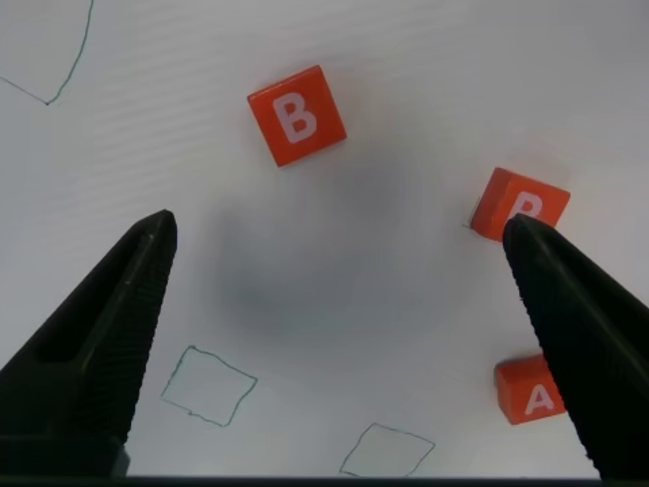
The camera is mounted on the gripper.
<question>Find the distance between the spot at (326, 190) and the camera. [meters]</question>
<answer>0.193 meters</answer>
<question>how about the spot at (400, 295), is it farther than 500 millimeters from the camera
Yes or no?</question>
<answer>no</answer>
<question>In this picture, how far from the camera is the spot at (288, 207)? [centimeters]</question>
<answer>19.4 centimeters</answer>
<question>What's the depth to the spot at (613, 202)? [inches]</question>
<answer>8.3 inches</answer>
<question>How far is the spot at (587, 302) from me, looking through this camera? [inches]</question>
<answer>3.6 inches</answer>
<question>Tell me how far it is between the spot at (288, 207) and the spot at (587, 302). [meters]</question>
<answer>0.127 meters</answer>
